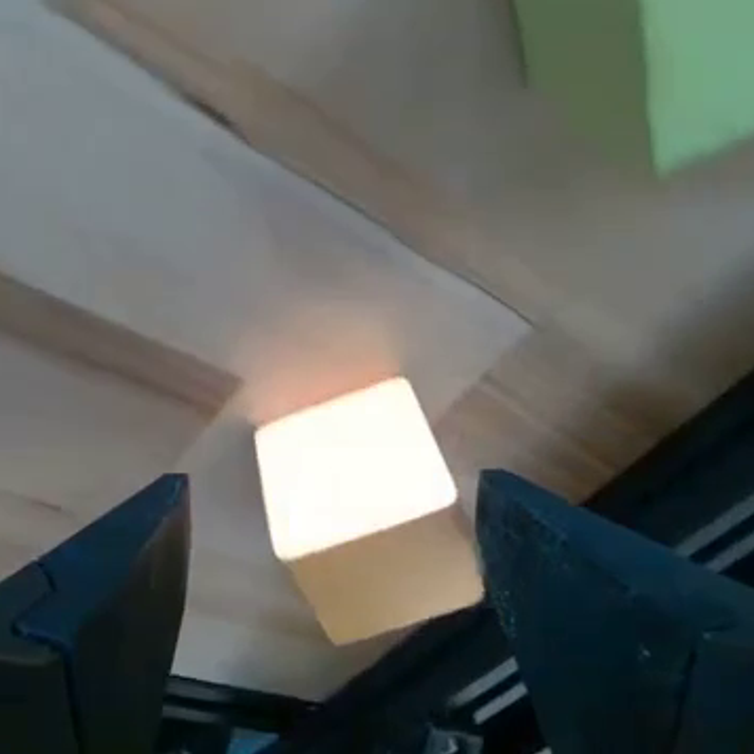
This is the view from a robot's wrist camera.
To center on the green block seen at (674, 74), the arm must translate right.
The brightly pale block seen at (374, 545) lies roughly 0.8 cm from the fingertips.
